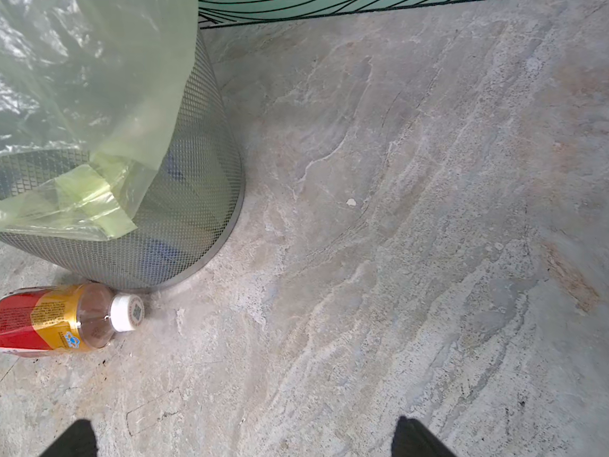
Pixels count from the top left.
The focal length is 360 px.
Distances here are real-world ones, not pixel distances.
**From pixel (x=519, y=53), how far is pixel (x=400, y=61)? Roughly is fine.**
Estimated: 112mm.

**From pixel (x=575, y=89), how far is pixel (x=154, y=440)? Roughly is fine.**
Estimated: 486mm.

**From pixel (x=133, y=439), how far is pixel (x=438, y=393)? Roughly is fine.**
Estimated: 247mm.

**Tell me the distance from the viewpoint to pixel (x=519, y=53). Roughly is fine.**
About 420mm from the camera.

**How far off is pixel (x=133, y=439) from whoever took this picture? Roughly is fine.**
280mm or so.

